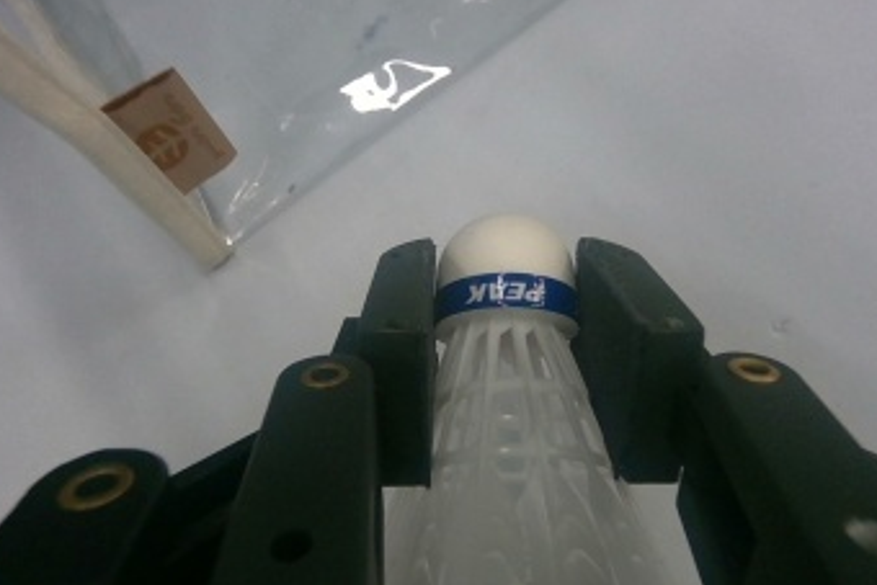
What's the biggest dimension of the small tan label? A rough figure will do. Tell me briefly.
around 3 centimetres
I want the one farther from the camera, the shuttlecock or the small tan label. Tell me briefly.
The small tan label sits farther back.
